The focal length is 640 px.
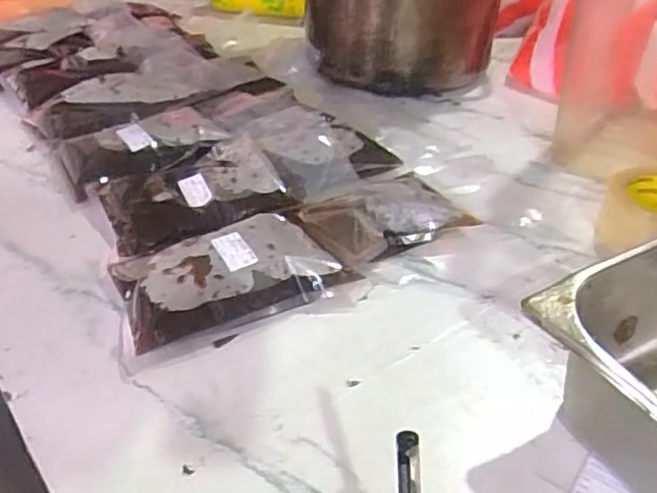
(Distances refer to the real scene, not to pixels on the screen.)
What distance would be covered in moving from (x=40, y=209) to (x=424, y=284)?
41.6 centimetres

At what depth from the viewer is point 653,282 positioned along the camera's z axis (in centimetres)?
49.3

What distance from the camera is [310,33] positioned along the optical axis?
36.95 inches

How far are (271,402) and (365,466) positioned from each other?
84mm

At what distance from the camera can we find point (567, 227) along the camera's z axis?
652 mm

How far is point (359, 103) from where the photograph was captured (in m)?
0.922

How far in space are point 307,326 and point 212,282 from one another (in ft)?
0.283

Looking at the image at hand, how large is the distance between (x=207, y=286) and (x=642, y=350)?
34.5cm

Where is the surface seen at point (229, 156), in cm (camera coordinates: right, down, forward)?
(-10.9, -10.0, 71.2)

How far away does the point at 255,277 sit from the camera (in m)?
0.537

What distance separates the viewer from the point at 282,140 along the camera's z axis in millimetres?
712

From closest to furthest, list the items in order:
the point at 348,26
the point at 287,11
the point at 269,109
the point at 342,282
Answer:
the point at 342,282, the point at 269,109, the point at 348,26, the point at 287,11

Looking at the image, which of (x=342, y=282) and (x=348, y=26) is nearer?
(x=342, y=282)

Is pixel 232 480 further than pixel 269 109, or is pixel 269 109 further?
pixel 269 109

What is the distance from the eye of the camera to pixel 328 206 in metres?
0.627

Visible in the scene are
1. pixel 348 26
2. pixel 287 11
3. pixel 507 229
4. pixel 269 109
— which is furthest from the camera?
pixel 287 11

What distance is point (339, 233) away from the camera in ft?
1.976

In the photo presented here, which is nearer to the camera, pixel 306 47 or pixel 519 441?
pixel 519 441

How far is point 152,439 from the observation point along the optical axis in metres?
0.437

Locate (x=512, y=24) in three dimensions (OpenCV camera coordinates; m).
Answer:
(0.312, -0.375, 1.090)

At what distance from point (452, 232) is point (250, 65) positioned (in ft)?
1.523

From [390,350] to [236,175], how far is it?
27.9 centimetres

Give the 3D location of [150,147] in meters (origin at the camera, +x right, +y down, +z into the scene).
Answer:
(-0.199, -0.111, 0.719)
